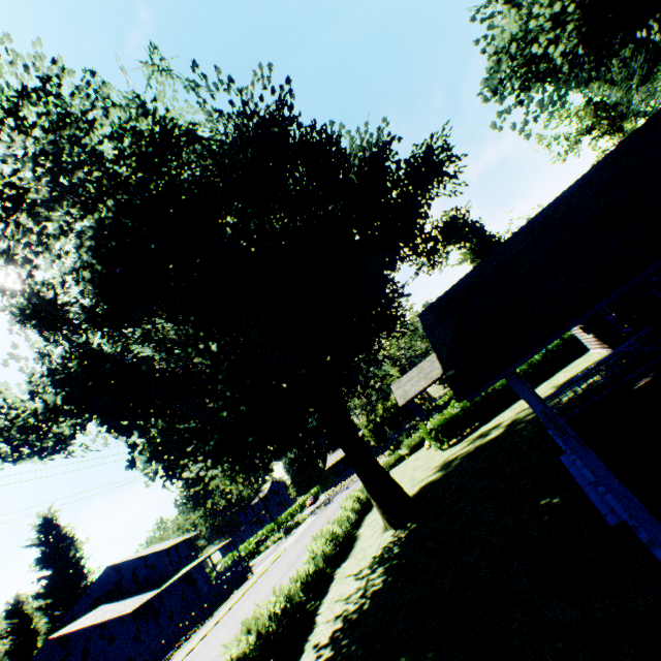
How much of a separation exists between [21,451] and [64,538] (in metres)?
60.6

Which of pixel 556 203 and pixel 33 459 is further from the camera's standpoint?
pixel 33 459

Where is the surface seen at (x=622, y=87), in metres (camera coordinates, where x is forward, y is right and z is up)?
(19.52, 17.23, 14.36)

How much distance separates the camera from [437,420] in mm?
25016

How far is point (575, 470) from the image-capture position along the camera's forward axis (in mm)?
8742

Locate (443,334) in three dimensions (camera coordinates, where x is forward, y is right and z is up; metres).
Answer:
(6.73, 2.30, -0.07)

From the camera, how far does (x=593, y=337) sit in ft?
59.6

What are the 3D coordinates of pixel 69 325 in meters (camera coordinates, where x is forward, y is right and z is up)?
(11.06, -8.73, 0.16)

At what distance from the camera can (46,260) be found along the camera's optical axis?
9.24m

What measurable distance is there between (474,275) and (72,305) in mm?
11981

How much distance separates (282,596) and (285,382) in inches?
323

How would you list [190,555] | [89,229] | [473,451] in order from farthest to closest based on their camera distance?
[190,555] → [473,451] → [89,229]

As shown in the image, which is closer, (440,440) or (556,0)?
(556,0)

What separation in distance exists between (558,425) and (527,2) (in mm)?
19957

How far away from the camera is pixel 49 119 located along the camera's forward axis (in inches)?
454

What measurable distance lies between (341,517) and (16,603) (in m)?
68.1

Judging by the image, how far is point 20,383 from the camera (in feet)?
44.3

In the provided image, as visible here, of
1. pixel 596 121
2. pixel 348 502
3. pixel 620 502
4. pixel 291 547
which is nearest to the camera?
pixel 620 502

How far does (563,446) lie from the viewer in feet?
34.0

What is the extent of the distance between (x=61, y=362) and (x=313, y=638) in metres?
11.7

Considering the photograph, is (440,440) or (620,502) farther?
(440,440)

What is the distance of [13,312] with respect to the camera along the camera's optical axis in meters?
10.5

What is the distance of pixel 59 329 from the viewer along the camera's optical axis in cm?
1091
